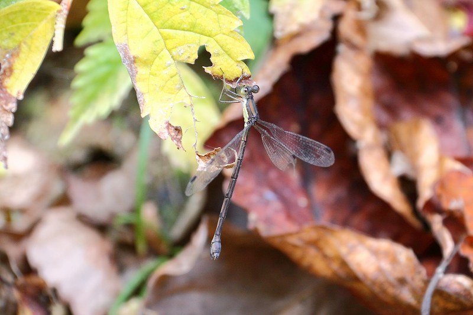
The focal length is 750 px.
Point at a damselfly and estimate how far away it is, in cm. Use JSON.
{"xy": [235, 152], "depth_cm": 17.6}
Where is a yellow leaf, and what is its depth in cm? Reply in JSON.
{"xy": [186, 122], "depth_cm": 18.6}
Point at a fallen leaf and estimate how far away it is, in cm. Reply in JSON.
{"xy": [310, 181], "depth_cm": 19.6}
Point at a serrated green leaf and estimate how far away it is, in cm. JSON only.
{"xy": [96, 87], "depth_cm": 18.3}
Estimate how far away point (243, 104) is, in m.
0.181
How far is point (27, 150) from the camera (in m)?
0.217
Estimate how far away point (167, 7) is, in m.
0.138
